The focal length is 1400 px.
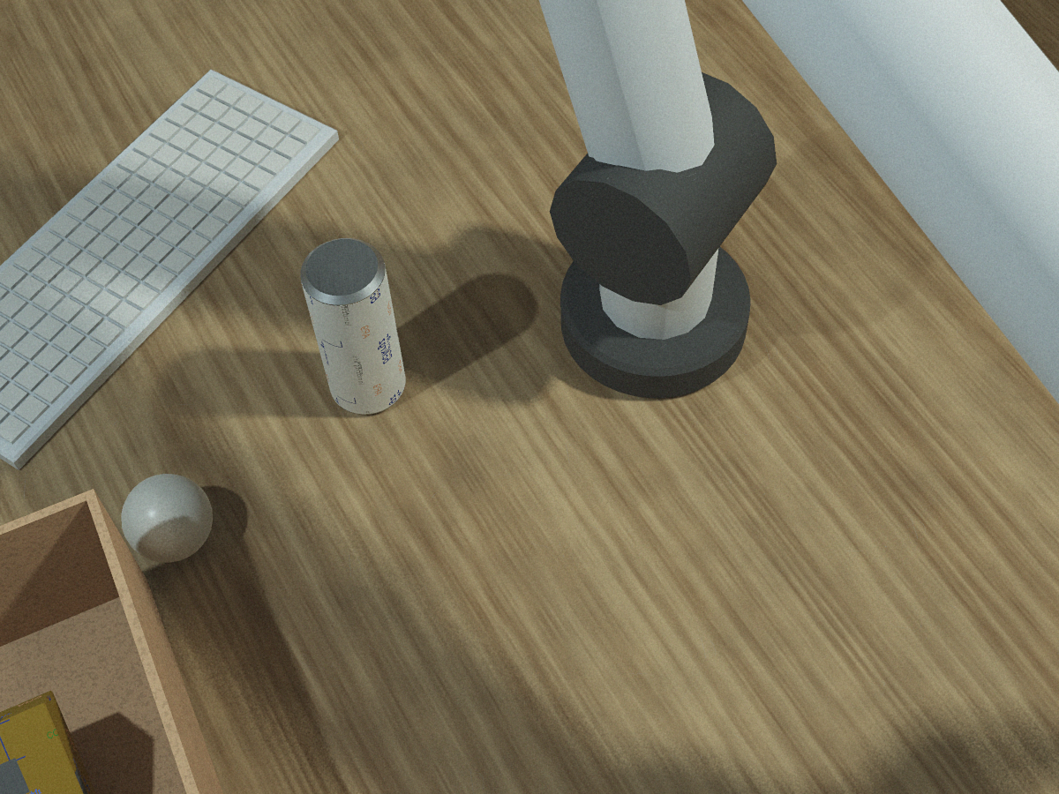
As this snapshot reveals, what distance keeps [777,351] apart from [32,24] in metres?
0.696

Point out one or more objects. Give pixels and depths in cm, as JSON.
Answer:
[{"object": "can", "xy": [354, 325], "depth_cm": 87.5}]

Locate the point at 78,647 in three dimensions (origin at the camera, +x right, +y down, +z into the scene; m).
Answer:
(-0.282, 0.157, 0.874)

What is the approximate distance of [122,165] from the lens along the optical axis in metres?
1.077

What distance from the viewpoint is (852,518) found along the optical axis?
2.994 ft

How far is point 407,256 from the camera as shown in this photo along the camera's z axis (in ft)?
3.420

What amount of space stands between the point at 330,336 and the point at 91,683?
0.853 ft

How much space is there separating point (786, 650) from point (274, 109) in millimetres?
580

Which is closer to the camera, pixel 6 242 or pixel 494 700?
pixel 494 700

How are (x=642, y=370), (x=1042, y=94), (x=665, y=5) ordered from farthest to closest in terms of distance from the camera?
(x=642, y=370), (x=665, y=5), (x=1042, y=94)

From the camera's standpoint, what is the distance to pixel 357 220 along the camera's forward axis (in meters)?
1.063

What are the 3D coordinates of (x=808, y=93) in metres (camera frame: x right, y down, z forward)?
(0.225, -0.245, 1.123)

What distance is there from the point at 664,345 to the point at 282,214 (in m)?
0.322

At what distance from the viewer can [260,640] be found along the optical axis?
0.877 metres

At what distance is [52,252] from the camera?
1.031 metres

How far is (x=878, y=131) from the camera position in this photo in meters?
0.548

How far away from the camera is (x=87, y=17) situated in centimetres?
119.5

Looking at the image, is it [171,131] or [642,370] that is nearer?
[642,370]
